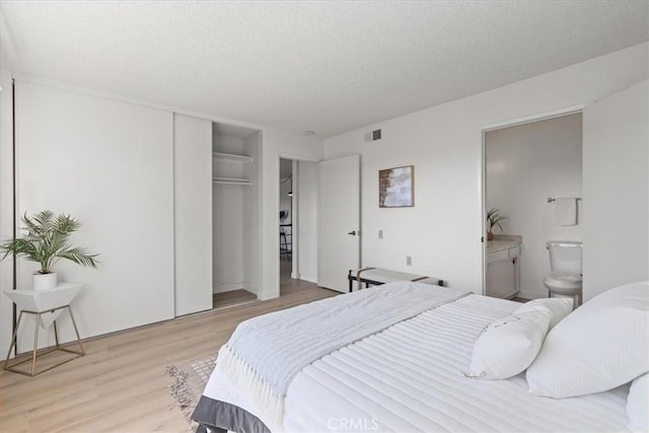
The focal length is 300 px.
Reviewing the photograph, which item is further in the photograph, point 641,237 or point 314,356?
point 641,237

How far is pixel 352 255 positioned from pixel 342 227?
0.45 meters

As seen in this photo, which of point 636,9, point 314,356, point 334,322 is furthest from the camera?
point 636,9

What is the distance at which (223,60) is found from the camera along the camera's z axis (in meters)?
2.37

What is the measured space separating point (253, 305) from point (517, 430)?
11.6ft

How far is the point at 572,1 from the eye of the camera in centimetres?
174

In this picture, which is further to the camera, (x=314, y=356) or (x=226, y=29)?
(x=226, y=29)

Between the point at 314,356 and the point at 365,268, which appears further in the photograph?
the point at 365,268

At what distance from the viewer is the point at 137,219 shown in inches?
126

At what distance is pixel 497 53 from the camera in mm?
2309

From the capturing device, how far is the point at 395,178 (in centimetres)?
391

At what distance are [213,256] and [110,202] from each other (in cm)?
181

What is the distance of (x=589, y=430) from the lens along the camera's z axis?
784mm

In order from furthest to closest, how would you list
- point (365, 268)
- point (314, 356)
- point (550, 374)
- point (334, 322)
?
point (365, 268), point (334, 322), point (314, 356), point (550, 374)

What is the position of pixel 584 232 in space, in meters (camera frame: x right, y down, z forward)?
(2.07, 0.13, 2.36)

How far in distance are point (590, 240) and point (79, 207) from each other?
4.50 metres

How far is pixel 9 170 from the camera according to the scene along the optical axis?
2.54 meters

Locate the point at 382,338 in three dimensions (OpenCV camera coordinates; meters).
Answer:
(0.27, 0.56, 1.37)

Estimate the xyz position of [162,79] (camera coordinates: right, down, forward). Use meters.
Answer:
(-1.48, -1.25, 2.70)

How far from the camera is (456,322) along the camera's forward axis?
1.54 meters

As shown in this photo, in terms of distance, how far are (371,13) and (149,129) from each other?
2.65 meters

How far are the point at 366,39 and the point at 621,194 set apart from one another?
211cm

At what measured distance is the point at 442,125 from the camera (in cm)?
342
